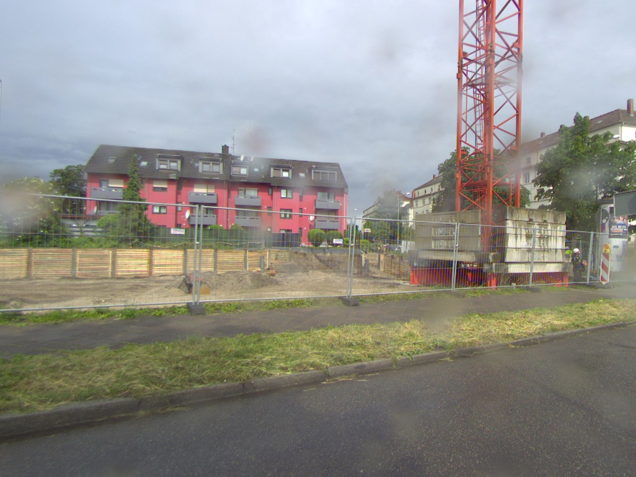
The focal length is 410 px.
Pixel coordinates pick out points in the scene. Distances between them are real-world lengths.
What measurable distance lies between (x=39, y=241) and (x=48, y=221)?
6.59 feet

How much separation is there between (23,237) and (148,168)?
782 inches

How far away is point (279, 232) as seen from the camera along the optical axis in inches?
1896

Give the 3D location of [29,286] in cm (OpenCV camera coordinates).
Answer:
(-1846, 297, 2806)

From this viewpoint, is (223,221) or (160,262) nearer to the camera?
(160,262)

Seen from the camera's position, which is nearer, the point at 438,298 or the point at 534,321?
the point at 534,321

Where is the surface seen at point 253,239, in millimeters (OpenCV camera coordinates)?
(-7119, 128, 46372)

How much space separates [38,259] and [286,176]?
3171cm

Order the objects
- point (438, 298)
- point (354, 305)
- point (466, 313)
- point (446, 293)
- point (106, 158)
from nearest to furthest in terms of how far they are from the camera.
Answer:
point (466, 313)
point (354, 305)
point (438, 298)
point (446, 293)
point (106, 158)

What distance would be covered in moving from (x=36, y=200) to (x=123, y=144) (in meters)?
23.6

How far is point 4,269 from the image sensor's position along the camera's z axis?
35.3 m

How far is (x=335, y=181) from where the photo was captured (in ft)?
198

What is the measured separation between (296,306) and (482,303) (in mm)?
4379

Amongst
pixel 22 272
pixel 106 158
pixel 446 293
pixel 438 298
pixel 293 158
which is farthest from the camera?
pixel 293 158

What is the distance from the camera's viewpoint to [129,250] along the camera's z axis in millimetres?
39249

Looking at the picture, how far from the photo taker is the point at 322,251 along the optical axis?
49.4 meters

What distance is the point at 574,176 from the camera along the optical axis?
74.8 ft

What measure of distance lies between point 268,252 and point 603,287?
36.1 m

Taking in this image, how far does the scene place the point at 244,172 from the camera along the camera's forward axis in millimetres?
58526

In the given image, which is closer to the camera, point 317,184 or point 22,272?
point 22,272

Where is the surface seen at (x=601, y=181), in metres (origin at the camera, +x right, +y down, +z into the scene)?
(16.95, -3.28, 23.21)

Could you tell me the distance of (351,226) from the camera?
31.2ft

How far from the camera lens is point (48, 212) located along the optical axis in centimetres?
3741
